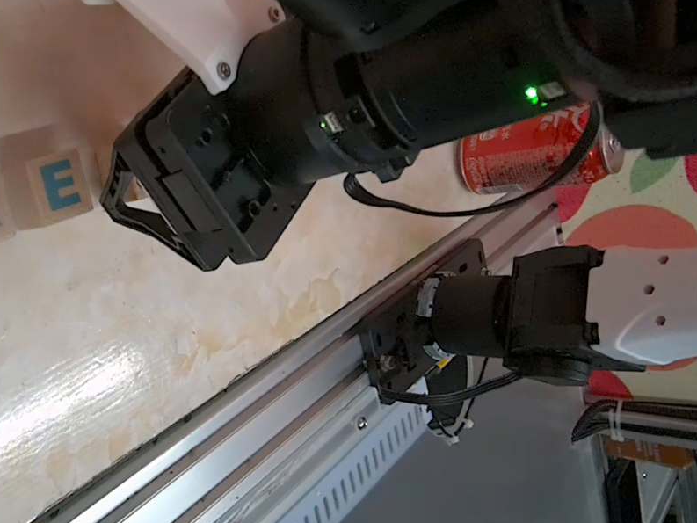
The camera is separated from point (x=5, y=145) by 9.9in.
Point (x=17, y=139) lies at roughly 10.1in from the camera.
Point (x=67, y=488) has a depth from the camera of 10.8in.
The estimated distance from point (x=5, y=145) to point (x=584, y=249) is 15.9in.
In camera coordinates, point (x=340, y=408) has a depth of 18.2in.
